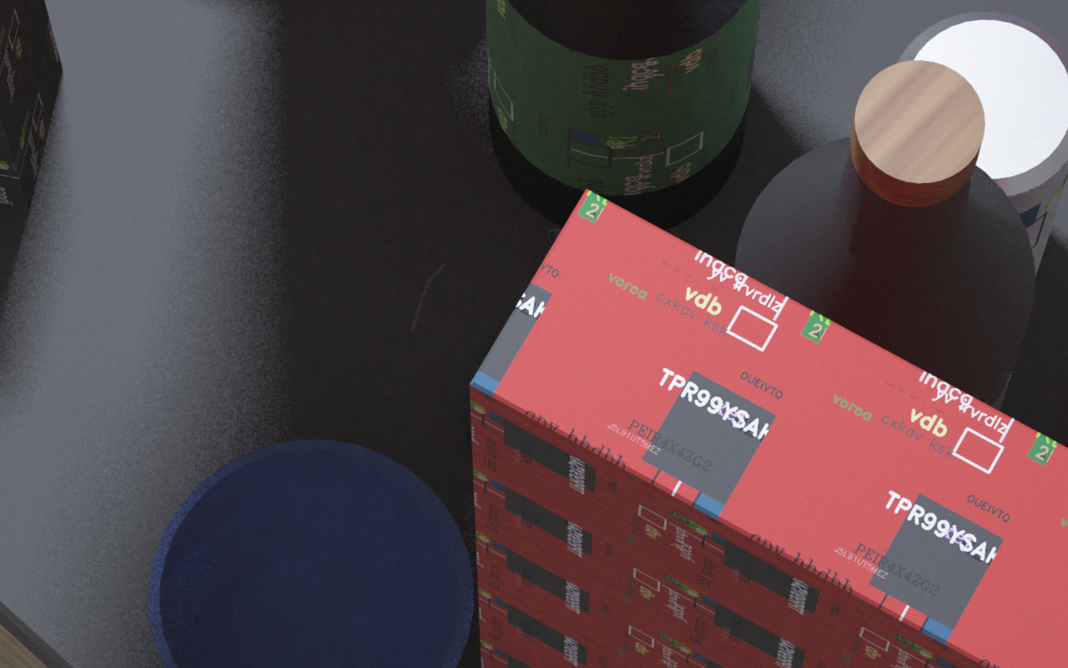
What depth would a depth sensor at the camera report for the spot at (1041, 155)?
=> 1.28 m
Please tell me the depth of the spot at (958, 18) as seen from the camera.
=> 1.30 m
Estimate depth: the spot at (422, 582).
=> 1.38 m
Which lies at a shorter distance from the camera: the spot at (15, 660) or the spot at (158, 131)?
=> the spot at (158, 131)
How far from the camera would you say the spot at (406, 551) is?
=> 1.38 m
